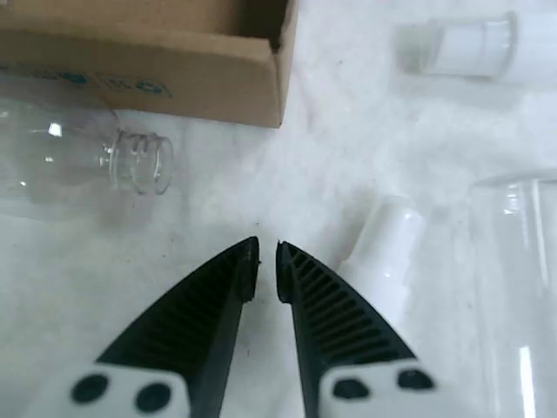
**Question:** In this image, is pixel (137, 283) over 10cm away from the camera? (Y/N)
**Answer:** Y

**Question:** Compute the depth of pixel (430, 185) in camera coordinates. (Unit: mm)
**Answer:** around 151mm

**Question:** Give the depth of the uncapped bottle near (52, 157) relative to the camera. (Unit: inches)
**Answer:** around 5.9in

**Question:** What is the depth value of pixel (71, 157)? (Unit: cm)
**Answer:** around 14.9cm

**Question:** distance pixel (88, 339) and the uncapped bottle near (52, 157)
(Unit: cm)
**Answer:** around 6.9cm

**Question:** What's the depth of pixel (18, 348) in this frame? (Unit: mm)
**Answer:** around 141mm

